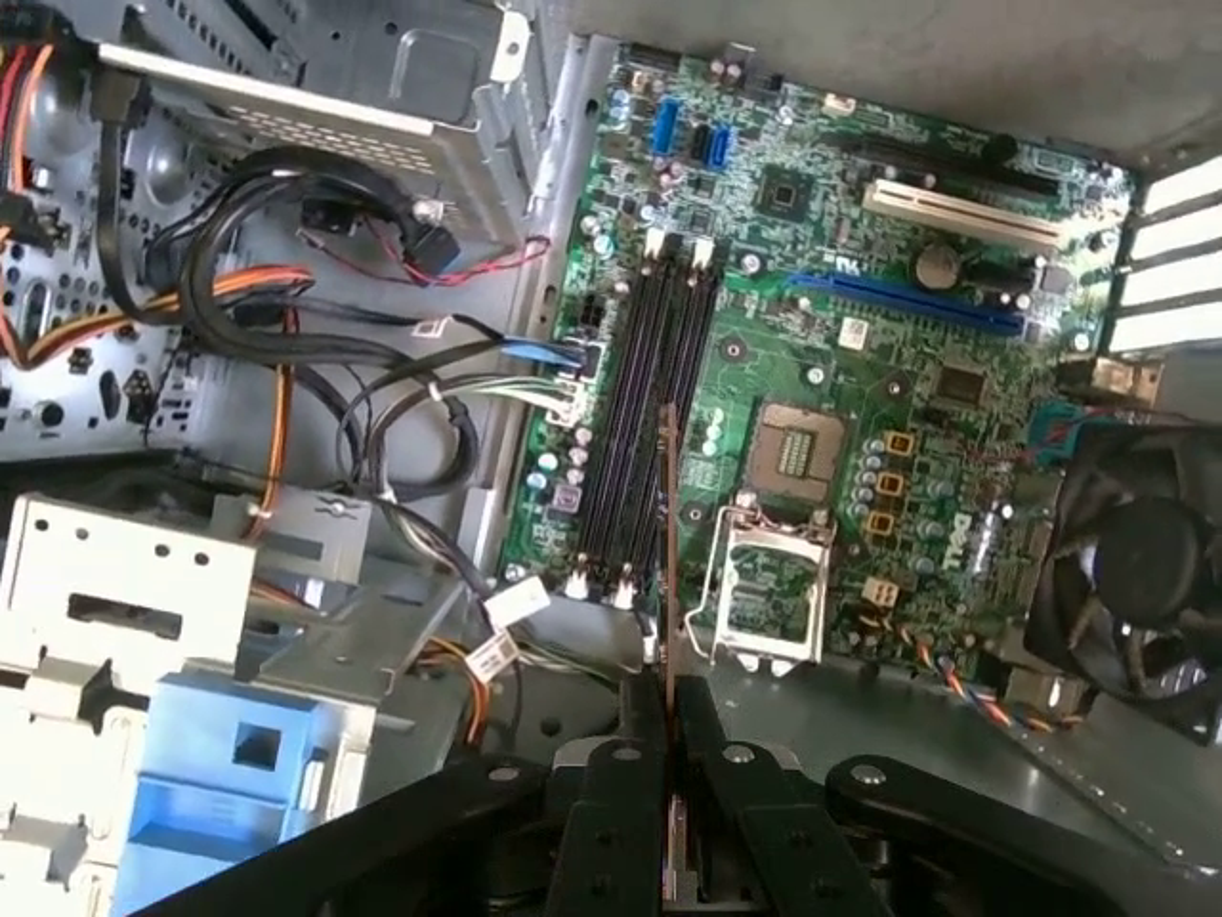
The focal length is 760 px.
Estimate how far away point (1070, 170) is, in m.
0.335
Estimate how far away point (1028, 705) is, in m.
0.323
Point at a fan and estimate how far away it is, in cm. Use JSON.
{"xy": [1127, 612], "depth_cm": 25.1}
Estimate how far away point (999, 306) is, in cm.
33.4
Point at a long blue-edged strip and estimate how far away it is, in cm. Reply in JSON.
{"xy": [888, 295], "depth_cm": 32.8}
